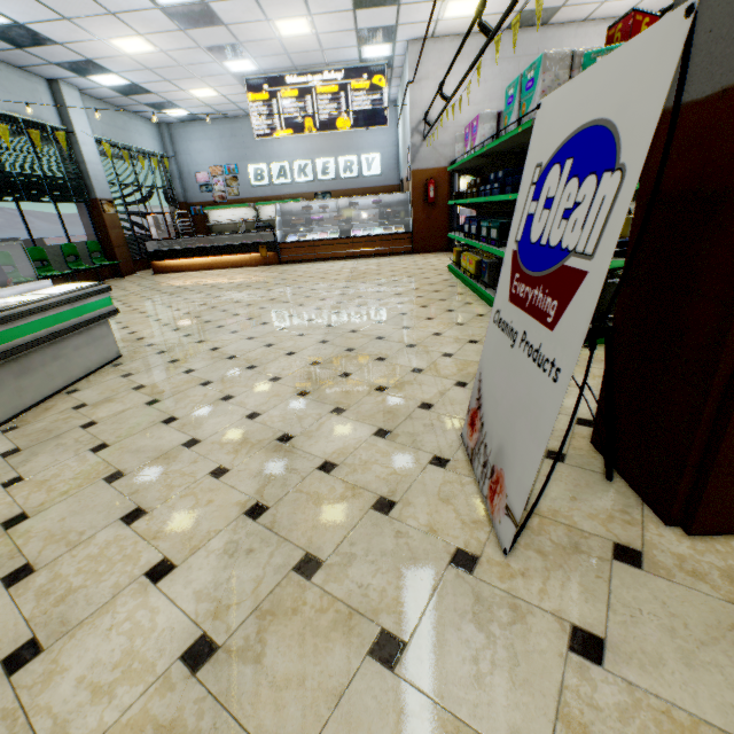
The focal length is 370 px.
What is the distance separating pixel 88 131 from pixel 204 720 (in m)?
14.1

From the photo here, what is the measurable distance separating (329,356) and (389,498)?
81.5 inches

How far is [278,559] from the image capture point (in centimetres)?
153

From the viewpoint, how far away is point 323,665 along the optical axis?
45.6 inches

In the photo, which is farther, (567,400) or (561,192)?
(567,400)

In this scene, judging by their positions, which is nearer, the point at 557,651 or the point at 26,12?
the point at 557,651

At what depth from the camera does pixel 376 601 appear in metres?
1.33

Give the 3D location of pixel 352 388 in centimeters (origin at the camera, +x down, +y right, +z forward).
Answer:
(17, -12, 296)

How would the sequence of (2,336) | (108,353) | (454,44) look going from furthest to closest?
1. (454,44)
2. (108,353)
3. (2,336)

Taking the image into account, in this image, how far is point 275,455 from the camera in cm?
220

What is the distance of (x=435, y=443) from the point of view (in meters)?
2.19

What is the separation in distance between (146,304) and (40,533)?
20.1 ft

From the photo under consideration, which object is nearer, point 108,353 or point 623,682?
point 623,682

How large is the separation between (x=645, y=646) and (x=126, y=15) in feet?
35.5

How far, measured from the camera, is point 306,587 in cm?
141

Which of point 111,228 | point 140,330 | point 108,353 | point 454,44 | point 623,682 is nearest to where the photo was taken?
point 623,682

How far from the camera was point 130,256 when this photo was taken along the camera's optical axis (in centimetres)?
1170

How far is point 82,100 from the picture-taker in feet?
33.3

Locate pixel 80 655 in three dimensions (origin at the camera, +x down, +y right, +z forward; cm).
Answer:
(98, -97, 124)

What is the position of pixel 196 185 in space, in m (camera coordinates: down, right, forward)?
(-7.50, -7.02, 15.13)

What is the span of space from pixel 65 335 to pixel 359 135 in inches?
559

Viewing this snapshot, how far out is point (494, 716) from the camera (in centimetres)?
101

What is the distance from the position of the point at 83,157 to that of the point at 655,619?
46.2 feet
